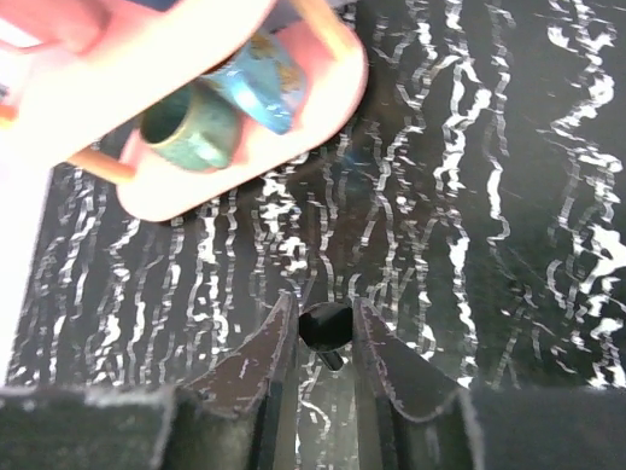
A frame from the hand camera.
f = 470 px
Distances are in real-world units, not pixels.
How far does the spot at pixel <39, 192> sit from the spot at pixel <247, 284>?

53.4cm

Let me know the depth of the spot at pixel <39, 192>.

86.6cm

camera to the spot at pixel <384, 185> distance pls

50.3cm

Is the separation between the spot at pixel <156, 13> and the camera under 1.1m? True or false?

true

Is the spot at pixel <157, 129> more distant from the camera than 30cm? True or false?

true

